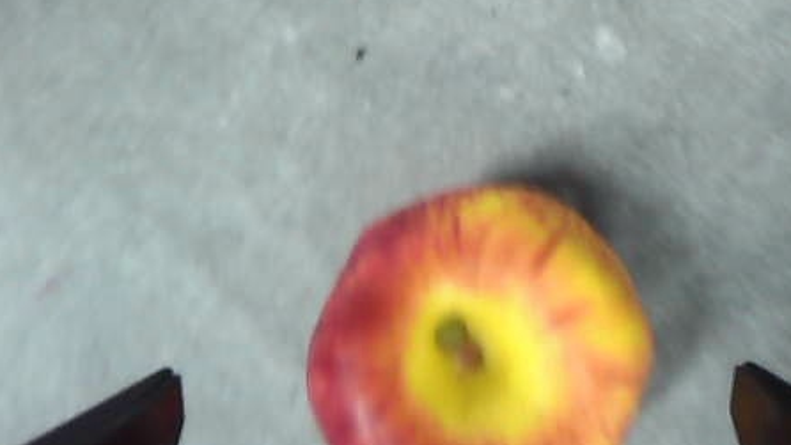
distance gripper fingertips→the apple at (479, 351)? Round it.
About 3 cm straight-line.
